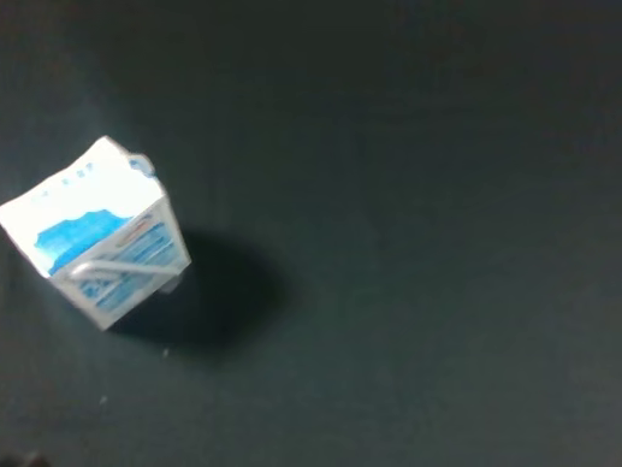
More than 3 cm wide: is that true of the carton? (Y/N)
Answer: Y
